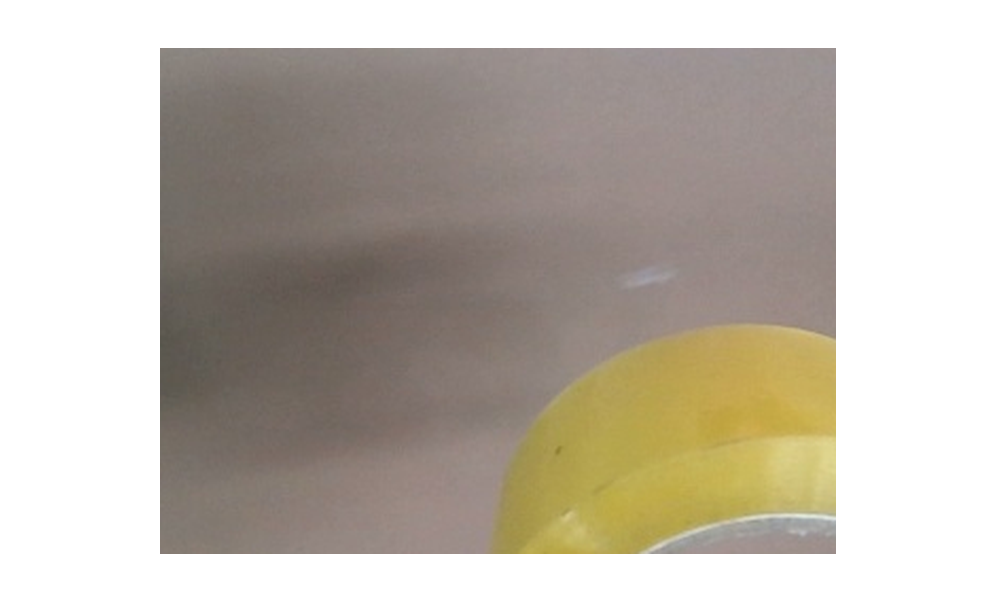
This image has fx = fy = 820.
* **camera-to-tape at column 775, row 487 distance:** 11.1 centimetres
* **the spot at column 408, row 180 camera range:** 42.3 centimetres
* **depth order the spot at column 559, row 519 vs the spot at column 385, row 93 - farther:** the spot at column 385, row 93
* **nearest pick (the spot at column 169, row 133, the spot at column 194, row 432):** the spot at column 169, row 133
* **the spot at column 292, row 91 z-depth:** 40.1 centimetres
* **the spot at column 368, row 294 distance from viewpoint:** 44.5 centimetres
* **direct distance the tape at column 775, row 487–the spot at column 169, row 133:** 36.4 centimetres
